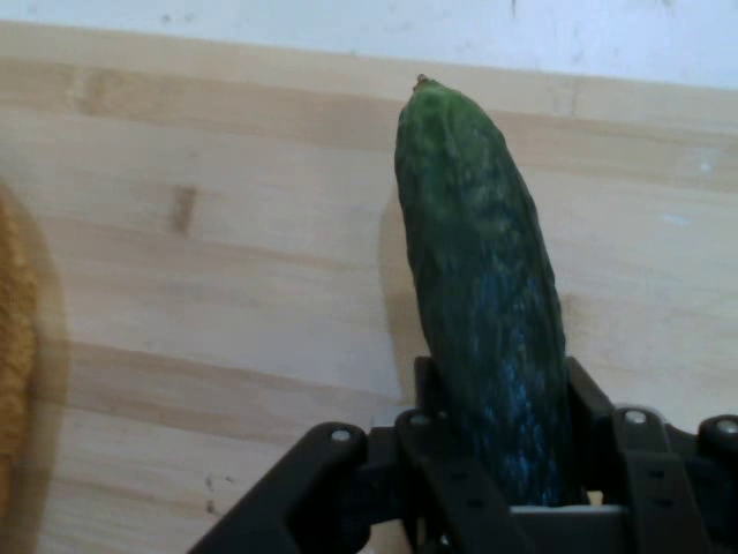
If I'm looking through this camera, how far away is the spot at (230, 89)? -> 300 mm
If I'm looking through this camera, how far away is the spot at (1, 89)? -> 312 mm
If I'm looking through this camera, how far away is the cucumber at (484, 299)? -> 153 mm
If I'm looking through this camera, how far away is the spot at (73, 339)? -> 272 mm
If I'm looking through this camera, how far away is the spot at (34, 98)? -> 308 mm
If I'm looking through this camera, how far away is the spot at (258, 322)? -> 265 mm
